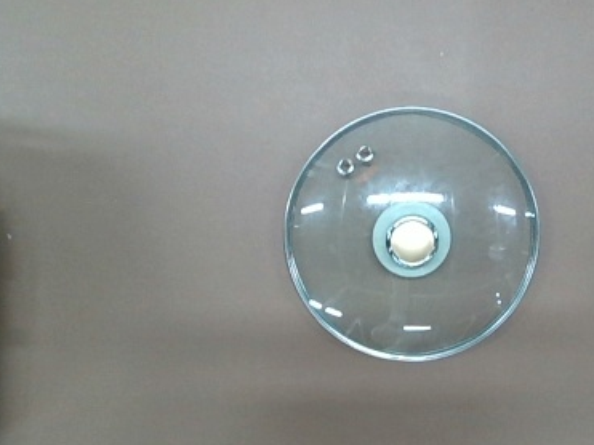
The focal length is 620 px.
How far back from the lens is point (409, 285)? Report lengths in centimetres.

About 59.0 cm.

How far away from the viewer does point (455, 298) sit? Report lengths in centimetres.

58.6 cm, roughly.

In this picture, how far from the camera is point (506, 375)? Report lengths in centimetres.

Depth: 58.3 cm.

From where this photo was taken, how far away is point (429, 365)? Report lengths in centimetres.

I'd say 59.2 cm.

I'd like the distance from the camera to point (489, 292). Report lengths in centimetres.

Approximately 58.1 cm.

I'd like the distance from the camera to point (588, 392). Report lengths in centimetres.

57.4 cm.

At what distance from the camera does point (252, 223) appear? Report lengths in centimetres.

Roughly 60.5 cm from the viewpoint.

